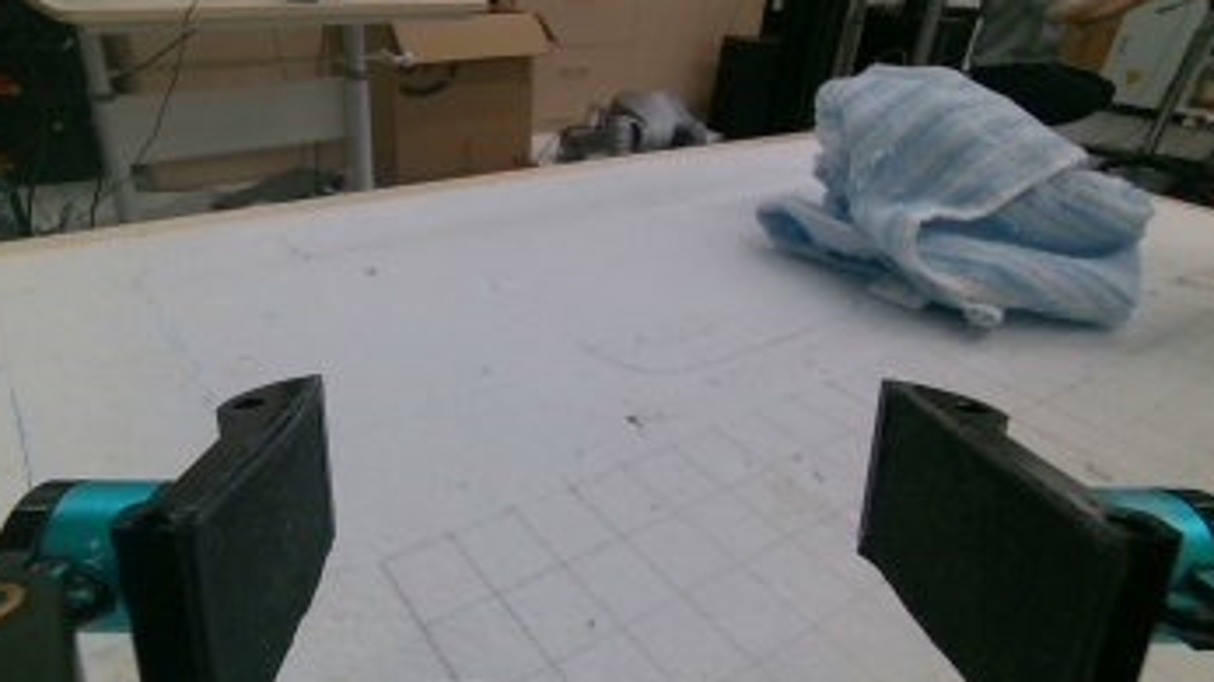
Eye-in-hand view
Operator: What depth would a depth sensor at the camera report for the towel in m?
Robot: 0.326 metres
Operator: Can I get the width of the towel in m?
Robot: 0.104 metres
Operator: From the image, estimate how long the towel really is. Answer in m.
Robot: 0.154 metres
